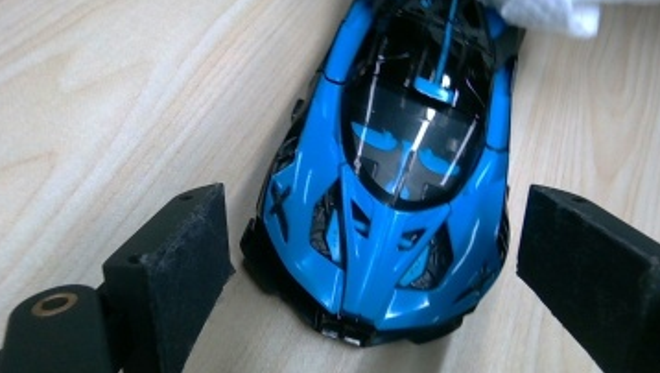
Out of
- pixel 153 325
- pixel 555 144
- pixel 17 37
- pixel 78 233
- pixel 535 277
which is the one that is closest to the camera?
pixel 153 325

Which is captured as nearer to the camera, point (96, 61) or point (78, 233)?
point (78, 233)

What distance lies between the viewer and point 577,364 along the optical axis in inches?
4.77

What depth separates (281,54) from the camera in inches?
5.86

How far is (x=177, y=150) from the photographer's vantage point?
0.125 meters

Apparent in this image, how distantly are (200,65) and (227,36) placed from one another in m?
0.017

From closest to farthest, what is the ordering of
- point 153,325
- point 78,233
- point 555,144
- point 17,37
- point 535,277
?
point 153,325, point 535,277, point 78,233, point 17,37, point 555,144

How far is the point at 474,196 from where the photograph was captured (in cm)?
10.1

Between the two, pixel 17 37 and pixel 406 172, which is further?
pixel 17 37

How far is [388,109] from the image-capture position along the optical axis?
0.324 ft

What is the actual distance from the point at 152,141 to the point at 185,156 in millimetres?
11

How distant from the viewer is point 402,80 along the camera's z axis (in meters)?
0.101

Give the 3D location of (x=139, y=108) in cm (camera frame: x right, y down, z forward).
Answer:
(-6.1, -2.5, 12.9)

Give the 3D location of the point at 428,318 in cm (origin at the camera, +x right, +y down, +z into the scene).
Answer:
(2.5, 3.3, 10.0)

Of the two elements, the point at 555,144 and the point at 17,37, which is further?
the point at 555,144

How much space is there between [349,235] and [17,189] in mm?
92

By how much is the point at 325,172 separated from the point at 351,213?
0.012 meters

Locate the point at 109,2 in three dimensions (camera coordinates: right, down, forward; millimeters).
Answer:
(-79, -66, 143)

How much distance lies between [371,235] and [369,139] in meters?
0.024

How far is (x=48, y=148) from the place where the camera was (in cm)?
11.8

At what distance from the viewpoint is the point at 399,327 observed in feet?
0.326

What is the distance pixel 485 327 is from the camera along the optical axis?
4.74 inches
